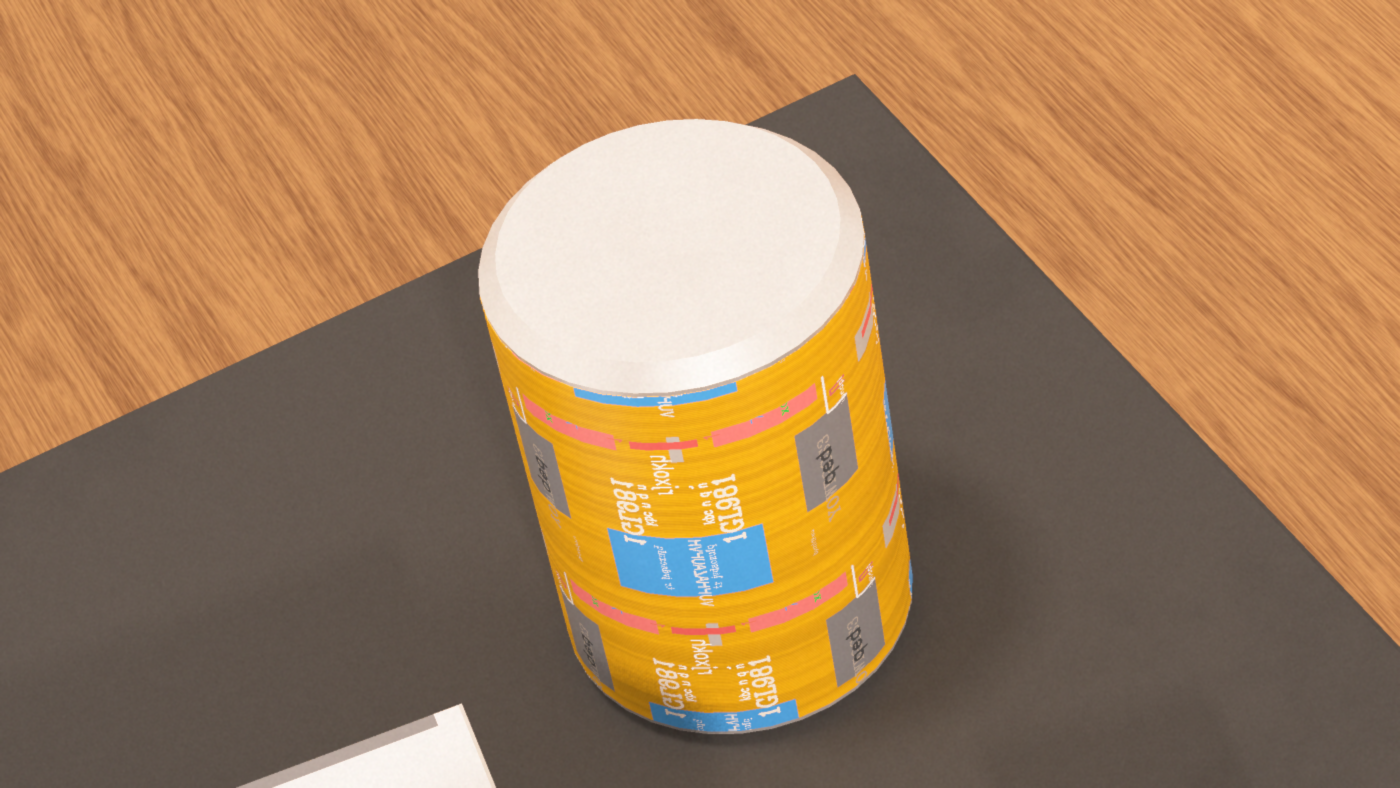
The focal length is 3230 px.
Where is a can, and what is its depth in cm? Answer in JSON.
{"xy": [703, 420], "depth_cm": 59.5}
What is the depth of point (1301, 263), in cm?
204.3
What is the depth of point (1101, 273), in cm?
206.1
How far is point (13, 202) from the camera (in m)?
2.256
